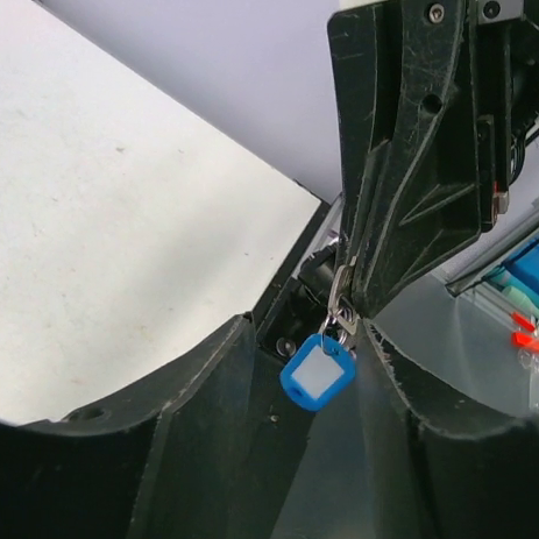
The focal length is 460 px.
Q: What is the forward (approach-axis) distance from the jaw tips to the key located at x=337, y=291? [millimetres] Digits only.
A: 19
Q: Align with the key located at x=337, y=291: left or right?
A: right
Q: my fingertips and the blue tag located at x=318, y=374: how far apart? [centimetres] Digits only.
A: 2.9
